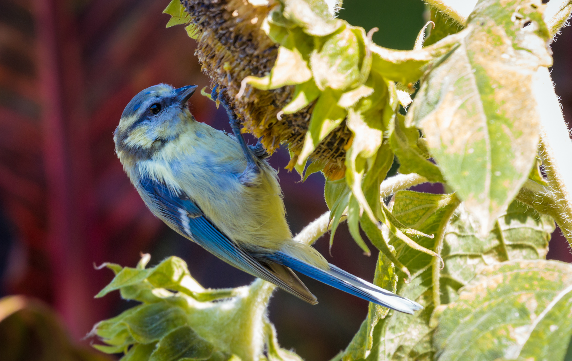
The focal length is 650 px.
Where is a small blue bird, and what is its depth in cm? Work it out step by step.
Position in the image: (223, 194)
Opposite edges: (125, 109), (411, 311)
Size in pixels = sqrt((411 - 125)**2 + (311 - 109)**2) = 350 px
Real size ~ 10.2 cm
Depth = focal length * real size / size in pixels = 650 * 10.2 / 350 = 18.9 cm
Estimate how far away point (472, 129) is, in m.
0.095
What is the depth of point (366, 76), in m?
0.105
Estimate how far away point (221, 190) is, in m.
0.188
